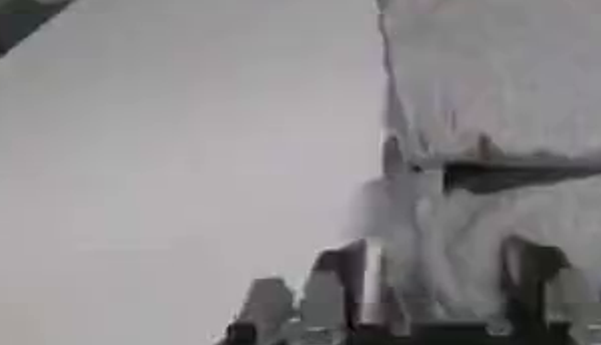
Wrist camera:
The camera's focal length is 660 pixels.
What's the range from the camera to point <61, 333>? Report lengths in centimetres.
24.5

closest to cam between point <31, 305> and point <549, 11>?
point <31, 305>

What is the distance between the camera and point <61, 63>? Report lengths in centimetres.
46.5

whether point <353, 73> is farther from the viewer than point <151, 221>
Yep

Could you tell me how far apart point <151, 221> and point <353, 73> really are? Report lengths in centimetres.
14.4

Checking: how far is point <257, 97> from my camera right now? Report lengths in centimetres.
36.9

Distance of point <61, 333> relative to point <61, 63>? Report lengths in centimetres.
26.7

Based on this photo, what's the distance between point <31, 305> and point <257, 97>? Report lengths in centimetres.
15.8

